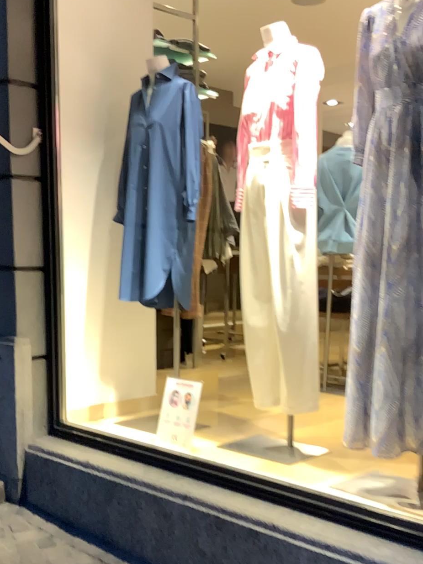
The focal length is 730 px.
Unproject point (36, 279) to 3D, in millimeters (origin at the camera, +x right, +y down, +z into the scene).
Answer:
(-793, -10, 3334)

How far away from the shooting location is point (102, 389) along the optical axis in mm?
3736

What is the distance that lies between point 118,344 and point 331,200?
5.33ft

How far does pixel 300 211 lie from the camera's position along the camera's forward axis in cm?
286

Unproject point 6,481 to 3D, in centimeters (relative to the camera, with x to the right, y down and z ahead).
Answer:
(-97, 94, 338)

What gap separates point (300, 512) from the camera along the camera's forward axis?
2.36 m

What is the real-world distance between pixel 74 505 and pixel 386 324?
154 centimetres

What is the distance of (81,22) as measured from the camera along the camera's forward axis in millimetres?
3514

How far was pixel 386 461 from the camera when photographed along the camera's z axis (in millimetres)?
2782

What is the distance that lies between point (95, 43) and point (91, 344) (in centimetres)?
145

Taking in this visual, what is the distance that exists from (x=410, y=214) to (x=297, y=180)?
0.58 meters

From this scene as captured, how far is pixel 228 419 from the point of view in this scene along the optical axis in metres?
3.55

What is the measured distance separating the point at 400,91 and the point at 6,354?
6.78 ft

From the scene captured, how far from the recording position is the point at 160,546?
267 cm

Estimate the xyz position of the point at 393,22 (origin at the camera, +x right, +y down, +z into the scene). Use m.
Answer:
(0.59, -0.84, 2.44)

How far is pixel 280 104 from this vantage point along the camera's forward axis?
114 inches

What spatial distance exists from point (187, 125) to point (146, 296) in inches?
31.2

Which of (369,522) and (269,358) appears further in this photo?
(269,358)

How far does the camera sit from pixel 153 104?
3.41 meters
